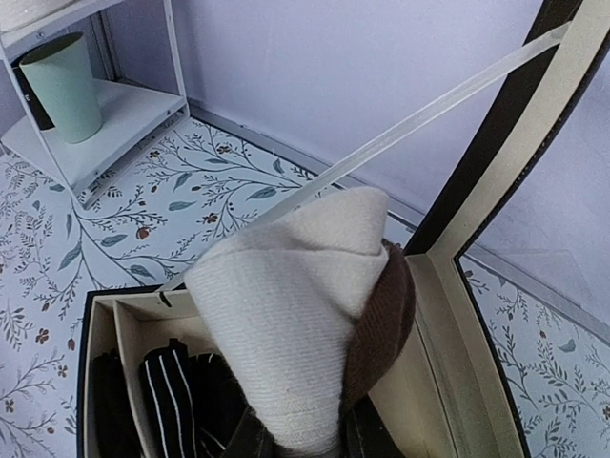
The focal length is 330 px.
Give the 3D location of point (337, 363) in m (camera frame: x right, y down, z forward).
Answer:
(0.007, 0.031, 0.070)

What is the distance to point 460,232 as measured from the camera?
20.6 centimetres

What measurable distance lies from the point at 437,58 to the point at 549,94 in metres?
0.14

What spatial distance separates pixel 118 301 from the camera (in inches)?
8.30

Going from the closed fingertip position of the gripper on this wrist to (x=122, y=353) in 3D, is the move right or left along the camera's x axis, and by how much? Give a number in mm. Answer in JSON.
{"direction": "left", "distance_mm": 126}

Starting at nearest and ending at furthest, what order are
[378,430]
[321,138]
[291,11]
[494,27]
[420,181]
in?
[378,430], [494,27], [291,11], [420,181], [321,138]

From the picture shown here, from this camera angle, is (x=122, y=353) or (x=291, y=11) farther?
(x=291, y=11)

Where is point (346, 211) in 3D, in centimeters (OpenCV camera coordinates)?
(1.1, -0.4, 8.8)

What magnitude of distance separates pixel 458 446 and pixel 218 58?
1.555ft

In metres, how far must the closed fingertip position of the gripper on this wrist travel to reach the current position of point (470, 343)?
0.15

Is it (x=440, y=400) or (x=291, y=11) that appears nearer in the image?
(x=440, y=400)

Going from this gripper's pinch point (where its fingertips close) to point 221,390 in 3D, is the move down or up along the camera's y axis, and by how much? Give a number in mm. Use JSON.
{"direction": "down", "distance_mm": 62}

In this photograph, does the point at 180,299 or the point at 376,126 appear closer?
the point at 180,299

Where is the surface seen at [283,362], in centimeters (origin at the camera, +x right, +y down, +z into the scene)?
(-0.5, 2.9, 6.6)

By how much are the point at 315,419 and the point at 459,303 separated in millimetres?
177

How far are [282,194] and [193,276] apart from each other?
0.27 metres

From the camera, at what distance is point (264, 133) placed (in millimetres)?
437

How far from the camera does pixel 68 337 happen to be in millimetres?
230

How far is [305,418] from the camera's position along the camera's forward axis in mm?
63

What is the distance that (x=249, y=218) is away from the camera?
325 millimetres

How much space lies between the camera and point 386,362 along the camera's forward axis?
8.1 cm

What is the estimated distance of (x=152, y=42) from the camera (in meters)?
0.44

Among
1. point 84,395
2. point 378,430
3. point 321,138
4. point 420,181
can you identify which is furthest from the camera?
point 321,138

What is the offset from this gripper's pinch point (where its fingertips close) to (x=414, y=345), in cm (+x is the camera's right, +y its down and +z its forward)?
(7.3, 2.9, 11.2)

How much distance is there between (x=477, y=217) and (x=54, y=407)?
36.2 cm

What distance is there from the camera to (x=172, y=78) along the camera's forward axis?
18.56 inches

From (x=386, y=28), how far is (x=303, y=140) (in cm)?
18.8
